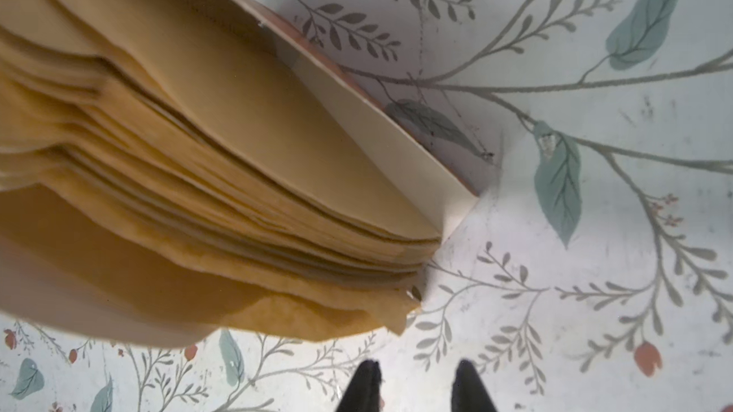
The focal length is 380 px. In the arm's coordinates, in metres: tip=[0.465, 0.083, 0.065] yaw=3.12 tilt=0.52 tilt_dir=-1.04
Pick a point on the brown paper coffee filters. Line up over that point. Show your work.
Brown paper coffee filters: pixel (128, 157)
Where the gripper would land: (452, 301)
Offset right in the picture ~ -0.045 m
Offset up in the picture ~ 0.052 m
Picture right, in the arm's axes = (cos(yaw), sin(yaw)) = (cos(3.12), sin(3.12)) = (-1.000, 0.022)
Picture up, in the arm's axes = (-sin(yaw), cos(yaw)) = (-0.022, -1.000)
Move = offset right * picture right + offset up * picture up = -0.045 * (-1.000, 0.022) + 0.052 * (-0.022, -1.000) = (0.044, -0.053) m
Target = tip + move = (0.465, 0.083) + (0.044, -0.053) = (0.509, 0.030) m
Distance to move = sqrt(0.044**2 + (-0.053)**2) = 0.069 m
Lined up to begin with (within 0.02 m)? 0.069 >= 0.02, so no
